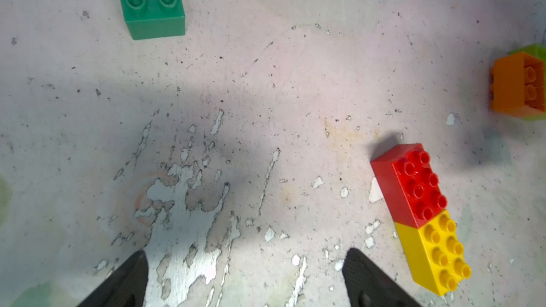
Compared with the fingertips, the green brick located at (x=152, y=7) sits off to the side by 0.051 meters to the left.
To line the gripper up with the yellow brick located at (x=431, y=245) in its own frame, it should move 0.130 meters to the right and 0.049 meters down.
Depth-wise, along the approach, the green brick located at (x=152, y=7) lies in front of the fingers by 0.072 meters.
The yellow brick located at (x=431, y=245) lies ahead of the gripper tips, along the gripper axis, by 0.039 meters.
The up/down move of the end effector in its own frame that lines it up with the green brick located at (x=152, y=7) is 0.089 meters up.
